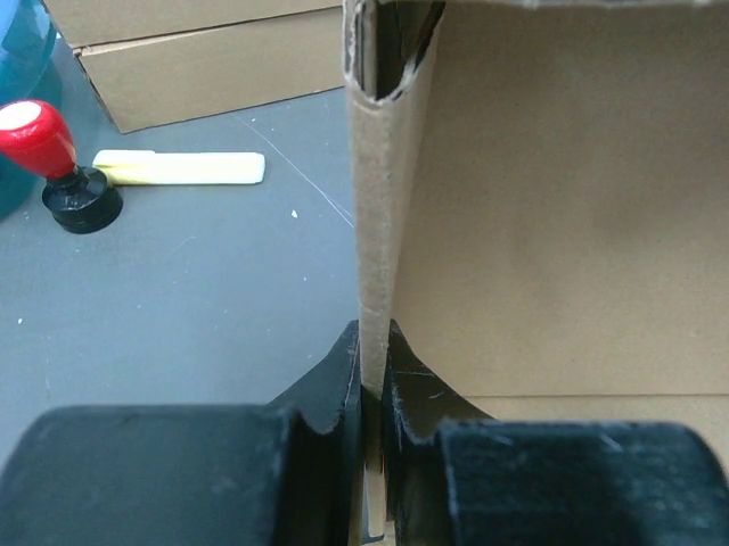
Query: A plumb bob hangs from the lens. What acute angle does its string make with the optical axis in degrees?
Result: 34
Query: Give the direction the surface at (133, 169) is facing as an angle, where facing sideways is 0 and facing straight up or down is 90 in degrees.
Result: 48
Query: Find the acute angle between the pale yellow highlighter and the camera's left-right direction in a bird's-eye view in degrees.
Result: 0
